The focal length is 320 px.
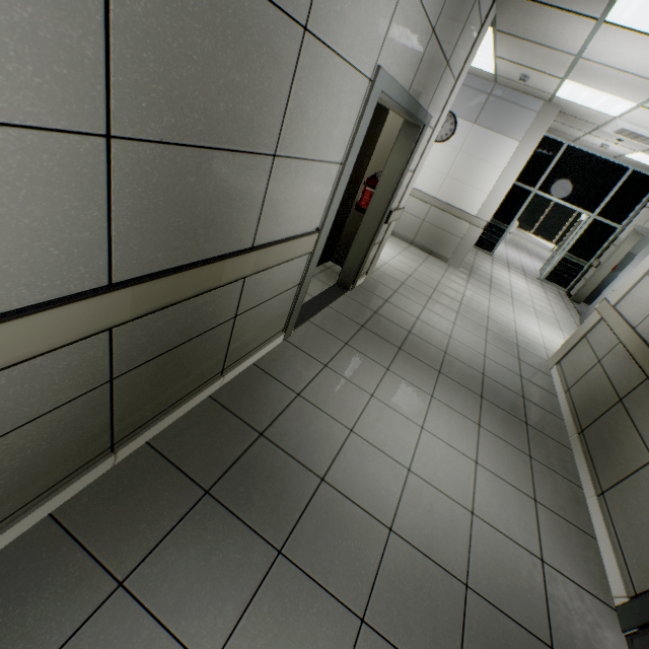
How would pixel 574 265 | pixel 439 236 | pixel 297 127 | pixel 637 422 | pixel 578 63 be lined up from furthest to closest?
pixel 574 265 → pixel 439 236 → pixel 578 63 → pixel 637 422 → pixel 297 127

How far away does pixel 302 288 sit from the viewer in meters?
2.80

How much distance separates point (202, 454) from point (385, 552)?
1213 millimetres

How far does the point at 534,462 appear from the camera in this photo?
9.68ft

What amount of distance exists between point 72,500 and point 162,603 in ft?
2.13

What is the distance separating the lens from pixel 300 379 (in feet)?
9.07

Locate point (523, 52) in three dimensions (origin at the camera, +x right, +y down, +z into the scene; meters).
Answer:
(2.55, -3.48, 4.15)

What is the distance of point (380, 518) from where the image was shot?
2.02 metres

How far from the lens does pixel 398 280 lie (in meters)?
5.51

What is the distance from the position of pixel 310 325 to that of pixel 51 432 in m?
2.44

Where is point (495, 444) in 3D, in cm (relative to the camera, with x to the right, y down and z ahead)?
(156, 110, 296)

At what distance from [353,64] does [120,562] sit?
268 centimetres

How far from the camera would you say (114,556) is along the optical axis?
57.1 inches

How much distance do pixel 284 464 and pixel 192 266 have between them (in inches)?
54.1

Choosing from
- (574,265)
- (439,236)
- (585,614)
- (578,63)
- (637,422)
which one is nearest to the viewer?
(585,614)

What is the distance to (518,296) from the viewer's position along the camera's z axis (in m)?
7.37

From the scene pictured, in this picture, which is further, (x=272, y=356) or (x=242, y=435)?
(x=272, y=356)

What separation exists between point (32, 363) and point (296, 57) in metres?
1.53

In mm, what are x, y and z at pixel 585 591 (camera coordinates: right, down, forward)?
(1691, 1731, 2102)

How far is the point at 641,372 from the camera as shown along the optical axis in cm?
306

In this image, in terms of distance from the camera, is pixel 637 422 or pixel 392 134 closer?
pixel 637 422

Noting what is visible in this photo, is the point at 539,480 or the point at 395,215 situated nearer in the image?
the point at 539,480

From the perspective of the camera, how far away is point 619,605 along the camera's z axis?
2064mm
